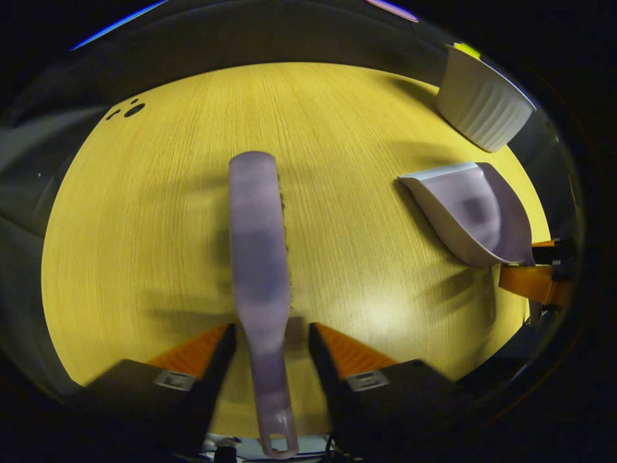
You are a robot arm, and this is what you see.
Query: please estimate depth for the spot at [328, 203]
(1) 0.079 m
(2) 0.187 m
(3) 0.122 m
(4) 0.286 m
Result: (2) 0.187 m
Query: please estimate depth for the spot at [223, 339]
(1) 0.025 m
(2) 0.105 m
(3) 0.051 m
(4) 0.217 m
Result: (2) 0.105 m
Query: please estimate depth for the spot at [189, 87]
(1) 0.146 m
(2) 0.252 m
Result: (2) 0.252 m
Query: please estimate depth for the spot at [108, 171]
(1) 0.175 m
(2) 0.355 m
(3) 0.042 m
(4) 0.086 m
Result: (1) 0.175 m
